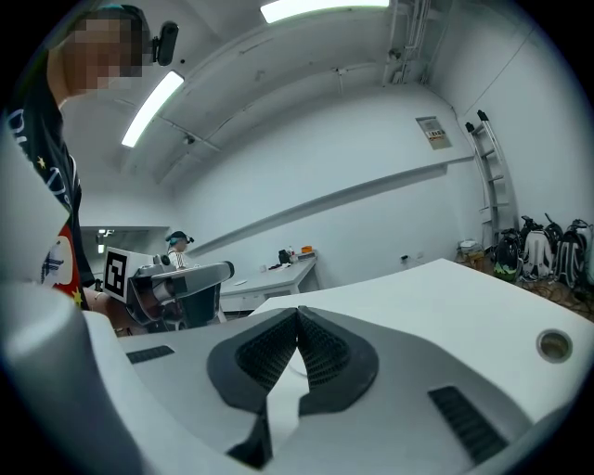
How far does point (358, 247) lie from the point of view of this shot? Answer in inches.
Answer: The camera is 71.0 in from point (358, 247).
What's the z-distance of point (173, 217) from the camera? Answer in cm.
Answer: 252.8 cm.
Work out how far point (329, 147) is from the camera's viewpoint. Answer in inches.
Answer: Close to 67.9 in.
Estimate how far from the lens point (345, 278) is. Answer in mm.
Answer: Roughly 1871 mm.
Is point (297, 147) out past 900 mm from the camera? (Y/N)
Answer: Y
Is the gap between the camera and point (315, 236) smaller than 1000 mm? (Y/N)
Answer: N
